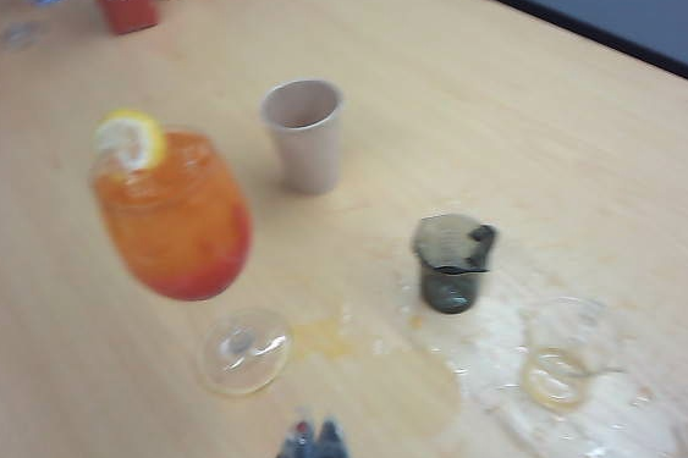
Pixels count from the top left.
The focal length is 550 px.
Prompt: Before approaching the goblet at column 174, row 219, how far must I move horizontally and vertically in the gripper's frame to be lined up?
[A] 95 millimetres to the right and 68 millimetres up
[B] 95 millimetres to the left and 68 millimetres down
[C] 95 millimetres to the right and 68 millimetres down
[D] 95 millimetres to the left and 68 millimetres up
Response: B

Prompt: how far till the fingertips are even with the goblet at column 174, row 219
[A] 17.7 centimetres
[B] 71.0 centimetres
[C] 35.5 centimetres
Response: A

